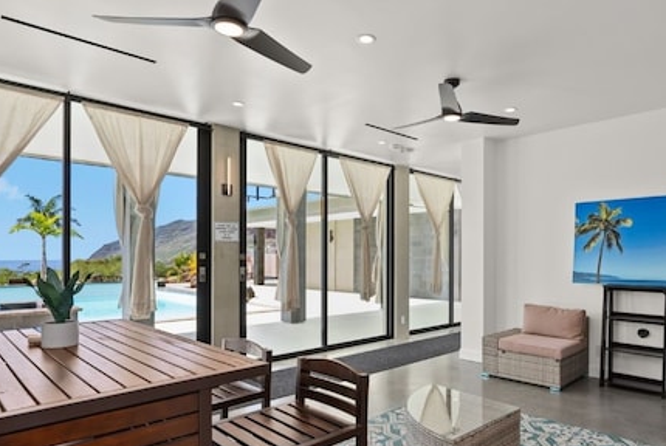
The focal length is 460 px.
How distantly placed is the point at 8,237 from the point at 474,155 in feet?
15.7

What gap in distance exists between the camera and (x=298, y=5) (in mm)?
2785

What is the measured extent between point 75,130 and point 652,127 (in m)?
5.54

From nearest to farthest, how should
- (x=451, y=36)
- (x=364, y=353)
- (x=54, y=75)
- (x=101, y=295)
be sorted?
(x=451, y=36) < (x=54, y=75) < (x=101, y=295) < (x=364, y=353)

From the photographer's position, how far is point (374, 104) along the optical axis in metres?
4.40

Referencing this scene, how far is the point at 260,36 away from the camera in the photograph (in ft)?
8.18

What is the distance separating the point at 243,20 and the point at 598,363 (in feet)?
15.6

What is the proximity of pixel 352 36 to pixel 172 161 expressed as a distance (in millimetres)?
2768

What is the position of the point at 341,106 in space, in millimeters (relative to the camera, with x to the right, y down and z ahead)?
(107, -1109, 4487)

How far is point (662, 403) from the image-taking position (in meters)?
3.68

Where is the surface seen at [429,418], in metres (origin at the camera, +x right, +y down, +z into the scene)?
(0.57, 1.15, 2.55)

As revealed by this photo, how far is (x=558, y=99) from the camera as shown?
13.5ft

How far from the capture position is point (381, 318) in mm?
6895

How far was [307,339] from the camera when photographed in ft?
19.8

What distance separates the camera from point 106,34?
326cm

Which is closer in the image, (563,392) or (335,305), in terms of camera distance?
(563,392)

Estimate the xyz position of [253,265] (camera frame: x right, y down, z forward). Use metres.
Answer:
(-0.95, 0.54, 5.75)

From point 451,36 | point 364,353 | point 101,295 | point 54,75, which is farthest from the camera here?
point 364,353

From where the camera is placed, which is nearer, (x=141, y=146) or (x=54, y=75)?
(x=54, y=75)

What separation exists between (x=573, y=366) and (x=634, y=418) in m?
0.99

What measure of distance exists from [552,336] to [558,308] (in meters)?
0.35

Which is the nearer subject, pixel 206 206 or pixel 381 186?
pixel 206 206

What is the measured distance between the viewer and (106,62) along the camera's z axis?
3716mm
